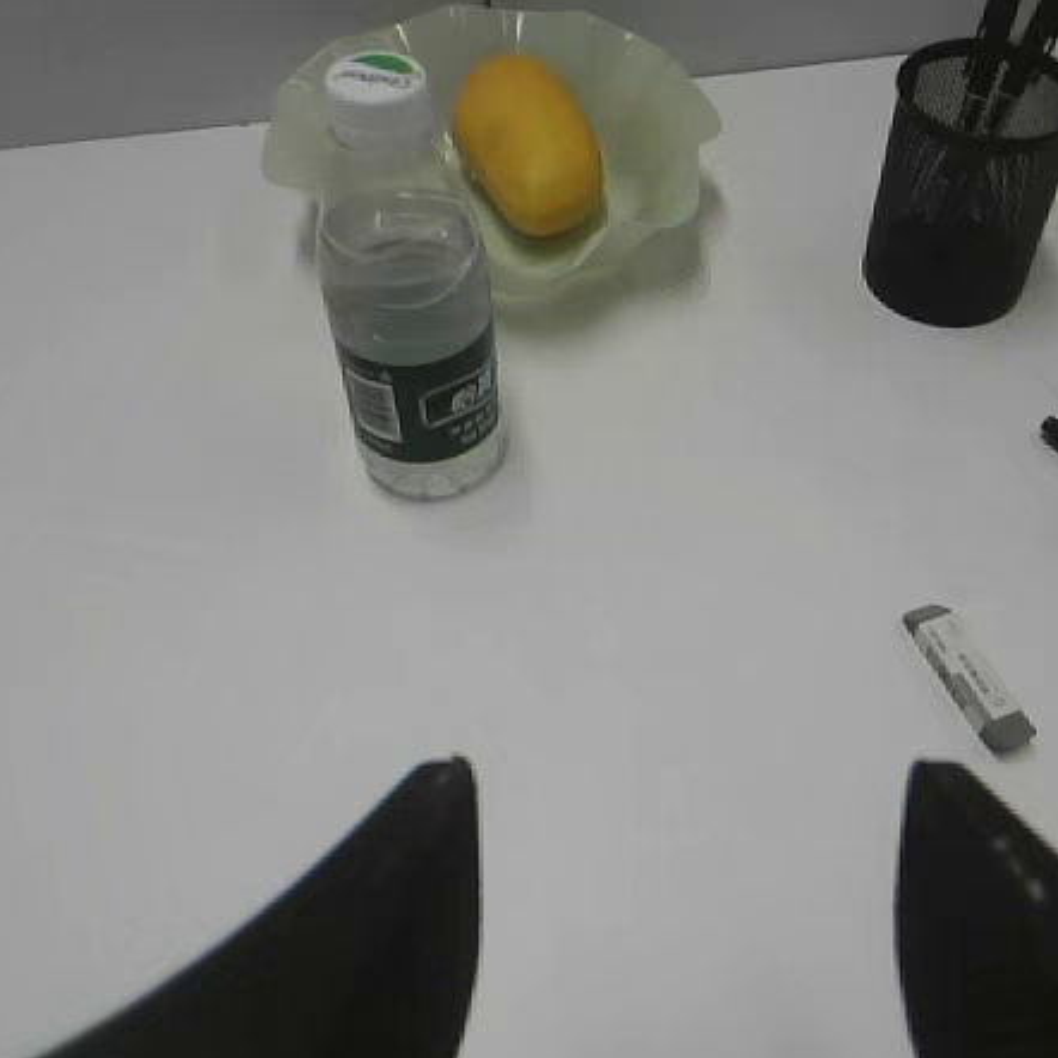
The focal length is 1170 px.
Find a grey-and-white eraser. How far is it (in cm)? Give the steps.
Position in the image: (939, 633)
Edge pixels: (922, 608), (1016, 747)
Size in the image = √((1016 - 922)² + (747 - 608)²) = 168 px
True size ≈ 6.2 cm
Depth = focal length · true size / size in the image = 1170 · 6.2 / 168 = 43.2 cm
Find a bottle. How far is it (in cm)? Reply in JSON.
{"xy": [398, 242], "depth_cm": 38.6}
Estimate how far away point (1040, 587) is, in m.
0.456
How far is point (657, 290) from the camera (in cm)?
56.1
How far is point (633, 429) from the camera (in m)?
0.502
